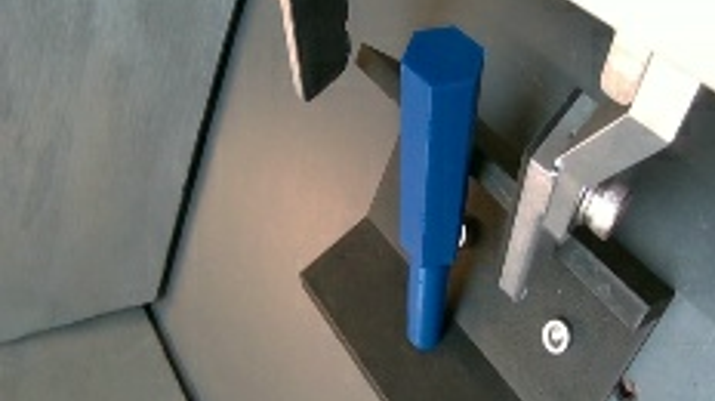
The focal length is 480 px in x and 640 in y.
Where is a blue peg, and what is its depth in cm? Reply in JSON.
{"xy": [439, 69], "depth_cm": 12.3}
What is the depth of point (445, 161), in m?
0.135
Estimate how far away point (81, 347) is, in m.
0.371
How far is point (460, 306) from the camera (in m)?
0.204
